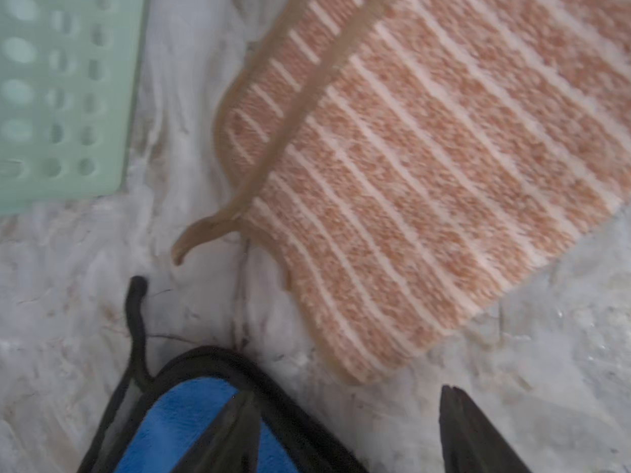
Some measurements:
TCP advance needed to reach the blue cloth located at 185,424 (millimetres):
41
the blue cloth located at 185,424 side-to-side offset relative to the gripper (millimetres; count left as positive):
+81
fingers-to-blue cloth located at 185,424 vertical offset, gripper frame (millimetres; count up as positive):
-74
